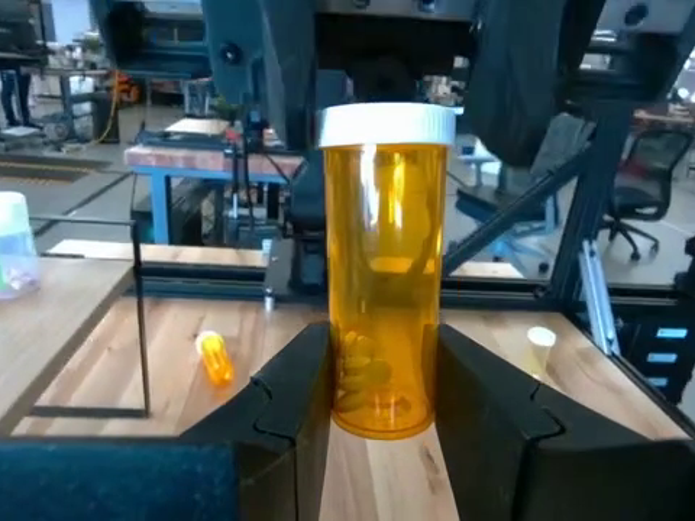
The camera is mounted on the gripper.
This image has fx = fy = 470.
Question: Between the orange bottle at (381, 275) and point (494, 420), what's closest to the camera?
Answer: point (494, 420)

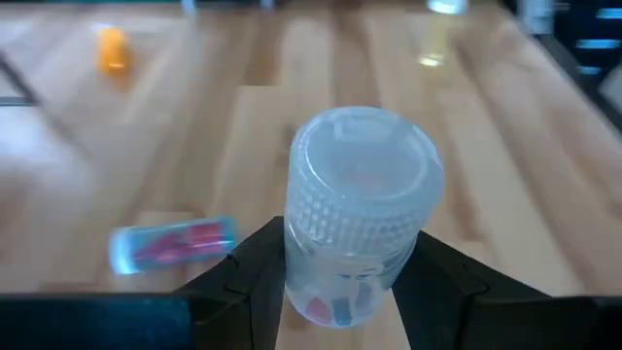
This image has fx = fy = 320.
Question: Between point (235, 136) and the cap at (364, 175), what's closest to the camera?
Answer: the cap at (364, 175)

